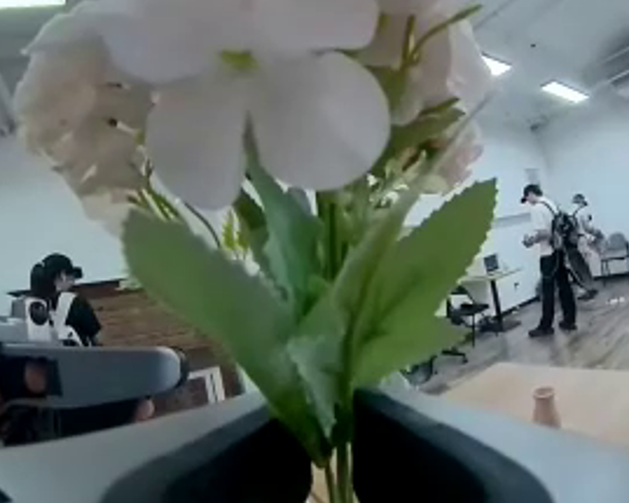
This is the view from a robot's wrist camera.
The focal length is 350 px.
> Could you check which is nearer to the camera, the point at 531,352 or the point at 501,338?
The point at 531,352 is closer to the camera.
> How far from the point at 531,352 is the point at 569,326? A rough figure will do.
Roughly 73 cm in a straight line.
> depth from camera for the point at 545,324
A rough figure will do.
Roughly 340 cm from the viewpoint.
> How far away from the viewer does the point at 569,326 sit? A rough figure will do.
328 cm.
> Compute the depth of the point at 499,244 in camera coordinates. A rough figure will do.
468 cm from the camera.
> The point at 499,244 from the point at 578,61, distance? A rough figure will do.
I'd say 291 cm.
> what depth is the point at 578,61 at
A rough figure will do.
380 cm.
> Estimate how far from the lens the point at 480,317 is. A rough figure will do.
Depth: 427 cm.
